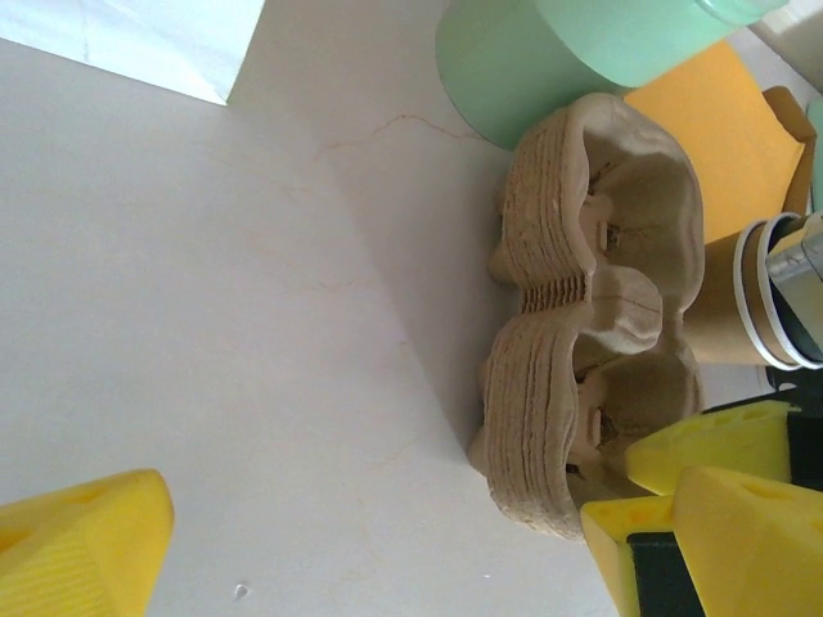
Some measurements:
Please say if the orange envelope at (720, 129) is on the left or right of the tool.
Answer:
Right
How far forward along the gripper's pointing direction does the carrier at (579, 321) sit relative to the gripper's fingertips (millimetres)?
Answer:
120 mm
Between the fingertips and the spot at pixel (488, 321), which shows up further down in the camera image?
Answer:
The fingertips
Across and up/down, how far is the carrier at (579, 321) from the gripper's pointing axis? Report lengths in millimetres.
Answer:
68 mm right, 25 mm down
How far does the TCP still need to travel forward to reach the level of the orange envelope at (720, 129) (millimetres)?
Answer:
340 mm
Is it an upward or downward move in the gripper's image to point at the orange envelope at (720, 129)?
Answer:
Up
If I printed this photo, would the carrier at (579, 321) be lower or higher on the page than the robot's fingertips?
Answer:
Higher
